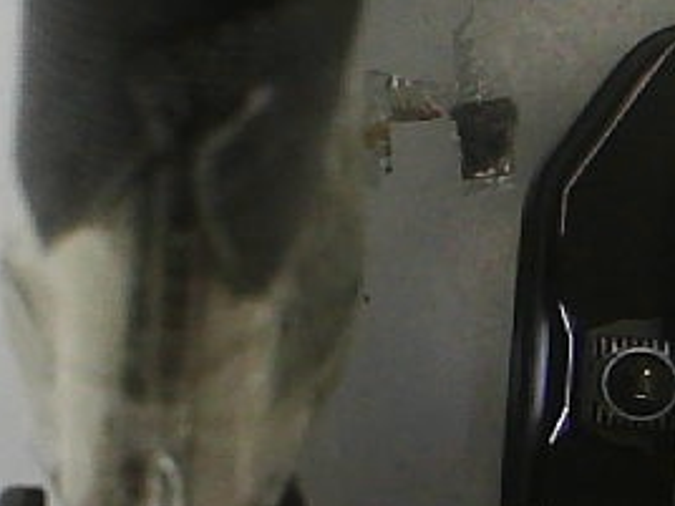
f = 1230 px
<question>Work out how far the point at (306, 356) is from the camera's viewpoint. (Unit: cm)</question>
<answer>9.6 centimetres</answer>
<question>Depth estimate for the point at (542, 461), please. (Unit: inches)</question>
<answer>38.2 inches</answer>
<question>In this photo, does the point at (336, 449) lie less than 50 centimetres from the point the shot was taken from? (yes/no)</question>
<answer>No</answer>
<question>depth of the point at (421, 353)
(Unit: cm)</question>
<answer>105.3 centimetres</answer>
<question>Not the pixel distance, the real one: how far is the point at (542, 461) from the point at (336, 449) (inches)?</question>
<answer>6.9 inches</answer>
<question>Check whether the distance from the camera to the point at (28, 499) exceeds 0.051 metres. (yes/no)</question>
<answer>Yes</answer>
